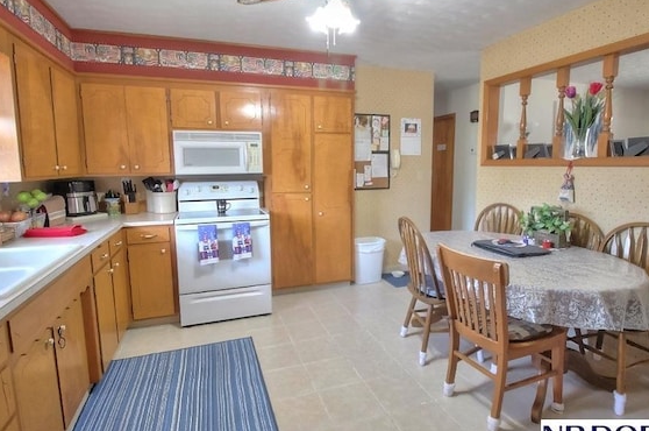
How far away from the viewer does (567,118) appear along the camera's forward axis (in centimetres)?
259

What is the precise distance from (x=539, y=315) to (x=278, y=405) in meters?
1.42

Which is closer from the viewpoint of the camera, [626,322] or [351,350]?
[626,322]

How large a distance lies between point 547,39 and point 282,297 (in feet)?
10.3

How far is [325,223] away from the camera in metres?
3.74

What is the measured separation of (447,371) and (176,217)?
234cm

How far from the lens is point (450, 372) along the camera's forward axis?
2.07 m

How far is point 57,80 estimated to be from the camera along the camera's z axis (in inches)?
105

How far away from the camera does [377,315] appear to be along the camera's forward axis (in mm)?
3217

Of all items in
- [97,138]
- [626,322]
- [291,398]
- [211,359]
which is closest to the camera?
[626,322]

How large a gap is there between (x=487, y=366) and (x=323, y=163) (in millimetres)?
2235

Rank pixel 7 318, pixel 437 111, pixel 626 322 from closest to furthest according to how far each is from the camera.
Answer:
pixel 7 318 → pixel 626 322 → pixel 437 111

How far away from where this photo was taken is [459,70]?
4209mm

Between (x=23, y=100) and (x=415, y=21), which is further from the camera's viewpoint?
(x=415, y=21)

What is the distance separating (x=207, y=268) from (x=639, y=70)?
16.7 ft

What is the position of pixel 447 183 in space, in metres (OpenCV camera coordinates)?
(1.84, -0.48, 5.53)

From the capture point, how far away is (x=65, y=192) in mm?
3021

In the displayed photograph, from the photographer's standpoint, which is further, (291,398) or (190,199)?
(190,199)

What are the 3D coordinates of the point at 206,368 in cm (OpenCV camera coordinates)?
(-76, 99, 244)

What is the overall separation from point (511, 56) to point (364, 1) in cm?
152

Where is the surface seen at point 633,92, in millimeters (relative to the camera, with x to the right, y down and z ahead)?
(4451, -1768, 5225)

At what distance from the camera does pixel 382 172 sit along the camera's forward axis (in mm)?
4184

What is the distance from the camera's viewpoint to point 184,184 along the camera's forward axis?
11.2 feet
